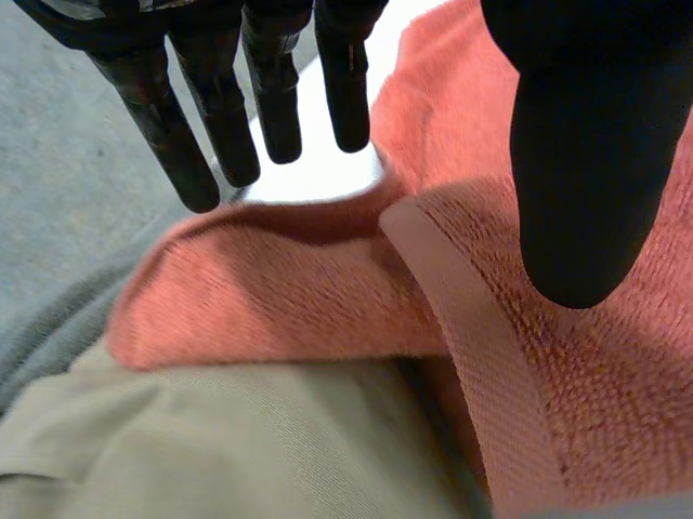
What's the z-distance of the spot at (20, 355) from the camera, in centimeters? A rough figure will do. 26 cm from the camera.
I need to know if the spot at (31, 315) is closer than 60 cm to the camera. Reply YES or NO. YES
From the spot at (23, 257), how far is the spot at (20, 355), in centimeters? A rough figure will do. Straight line: 34 cm.
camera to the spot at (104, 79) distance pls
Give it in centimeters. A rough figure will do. Approximately 51 cm.
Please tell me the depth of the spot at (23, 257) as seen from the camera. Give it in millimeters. The depth is 520 mm.
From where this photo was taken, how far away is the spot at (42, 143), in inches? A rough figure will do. Depth: 20 in.
